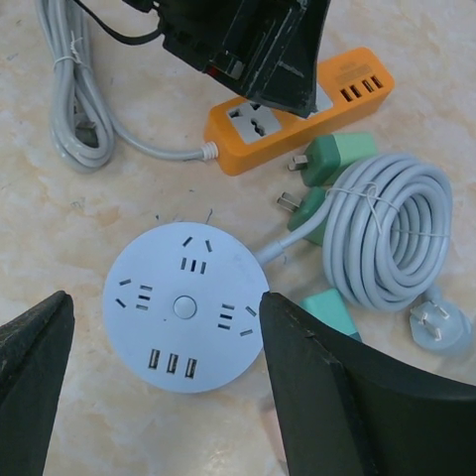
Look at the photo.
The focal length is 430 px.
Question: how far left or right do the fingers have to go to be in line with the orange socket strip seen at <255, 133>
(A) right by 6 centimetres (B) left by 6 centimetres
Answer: A

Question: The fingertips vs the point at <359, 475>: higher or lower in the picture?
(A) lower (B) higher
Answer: B

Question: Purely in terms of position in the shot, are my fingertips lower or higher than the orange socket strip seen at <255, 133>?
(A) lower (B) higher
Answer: A

